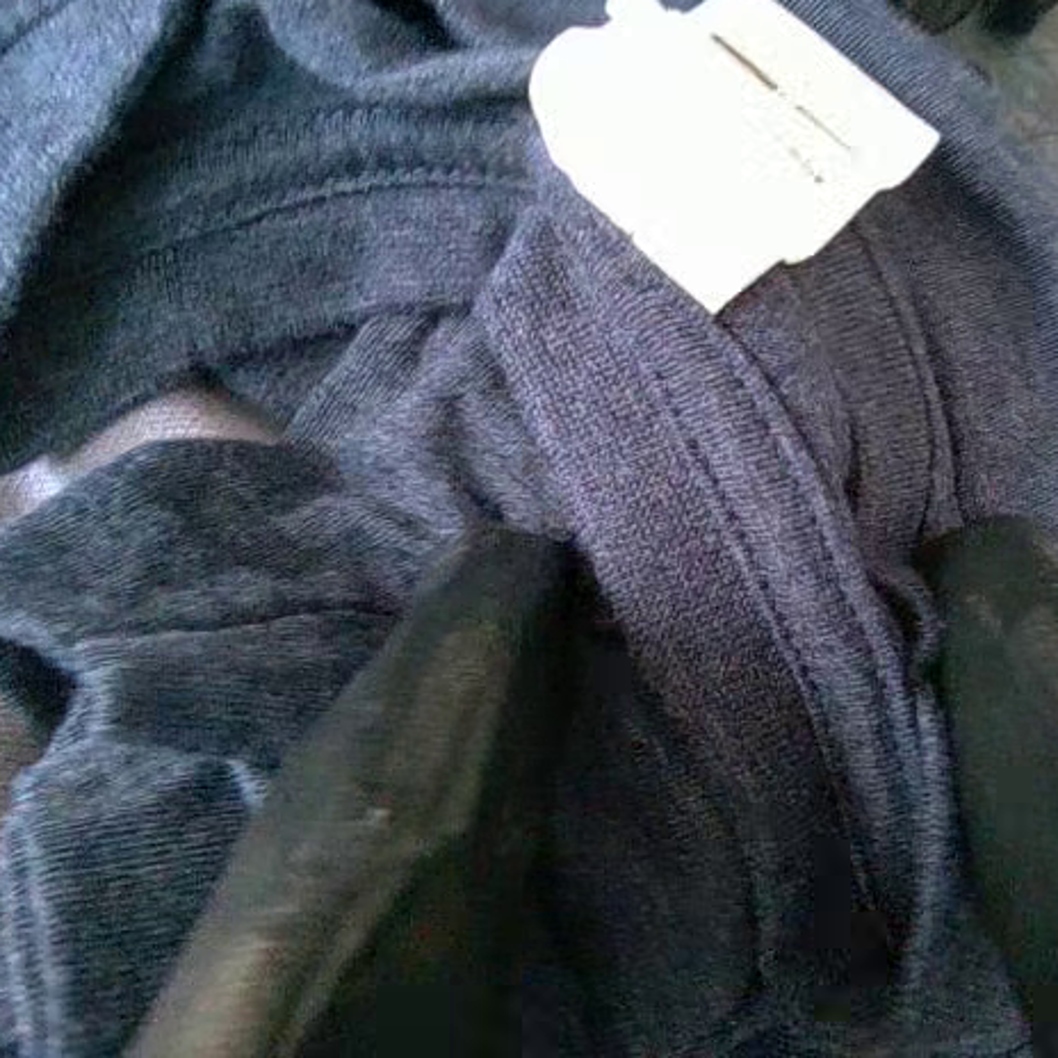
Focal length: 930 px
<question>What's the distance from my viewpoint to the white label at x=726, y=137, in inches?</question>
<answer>I'd estimate 3.5 inches.</answer>
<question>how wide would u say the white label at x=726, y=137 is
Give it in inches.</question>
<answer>Probably around 1.2 inches.</answer>
